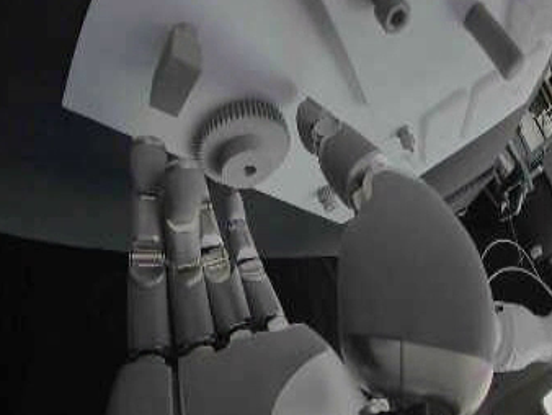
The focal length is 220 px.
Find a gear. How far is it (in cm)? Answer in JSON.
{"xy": [242, 136], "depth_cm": 12.0}
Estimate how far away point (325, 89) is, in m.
0.13
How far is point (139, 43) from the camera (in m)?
0.07
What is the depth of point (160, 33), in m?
0.07
